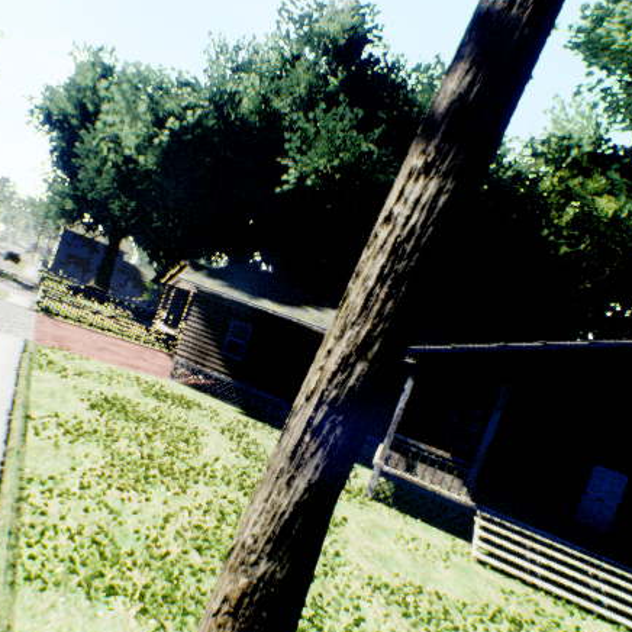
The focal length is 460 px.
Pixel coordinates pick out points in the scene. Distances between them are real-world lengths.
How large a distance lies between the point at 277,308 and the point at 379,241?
654 inches

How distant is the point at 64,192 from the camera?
205 ft

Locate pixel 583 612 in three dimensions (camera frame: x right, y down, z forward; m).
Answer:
(6.17, 6.92, 10.79)

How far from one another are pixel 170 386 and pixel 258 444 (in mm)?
6137

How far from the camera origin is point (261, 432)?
1684 cm

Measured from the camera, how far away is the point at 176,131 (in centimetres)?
2153

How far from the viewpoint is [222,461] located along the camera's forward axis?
38.4ft

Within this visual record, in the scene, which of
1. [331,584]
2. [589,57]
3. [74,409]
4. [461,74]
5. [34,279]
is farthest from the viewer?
[34,279]

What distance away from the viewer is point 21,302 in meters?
26.8

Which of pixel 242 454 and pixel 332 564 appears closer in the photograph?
pixel 332 564

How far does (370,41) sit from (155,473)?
2429 cm

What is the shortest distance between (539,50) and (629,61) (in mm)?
27278

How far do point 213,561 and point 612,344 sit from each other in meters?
11.2

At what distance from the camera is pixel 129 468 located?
873cm

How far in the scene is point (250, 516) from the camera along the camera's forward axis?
8.73 feet

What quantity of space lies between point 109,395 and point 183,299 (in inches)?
2140

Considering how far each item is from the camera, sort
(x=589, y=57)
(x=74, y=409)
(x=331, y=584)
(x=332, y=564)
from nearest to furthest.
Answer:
(x=331, y=584)
(x=332, y=564)
(x=74, y=409)
(x=589, y=57)

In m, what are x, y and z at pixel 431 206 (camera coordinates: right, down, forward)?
(0.61, -0.58, 2.63)

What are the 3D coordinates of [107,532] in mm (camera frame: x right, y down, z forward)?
(-3013, 3136, 6243)

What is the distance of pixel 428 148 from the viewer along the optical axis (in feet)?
8.91

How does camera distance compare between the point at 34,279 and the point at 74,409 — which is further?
the point at 34,279

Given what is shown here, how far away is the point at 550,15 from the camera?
274 cm

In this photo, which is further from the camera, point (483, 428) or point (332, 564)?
point (483, 428)
